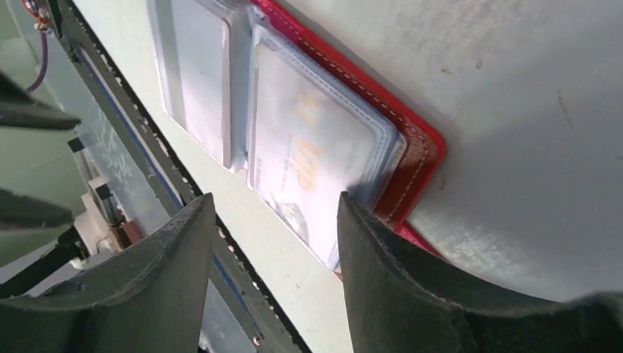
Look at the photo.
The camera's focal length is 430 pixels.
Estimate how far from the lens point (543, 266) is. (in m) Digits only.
0.112
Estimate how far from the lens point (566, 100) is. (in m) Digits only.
0.087
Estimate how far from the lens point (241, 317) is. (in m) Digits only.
0.396
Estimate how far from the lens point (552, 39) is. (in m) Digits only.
0.083
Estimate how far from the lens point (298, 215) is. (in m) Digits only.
0.185
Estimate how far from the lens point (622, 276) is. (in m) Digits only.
0.097
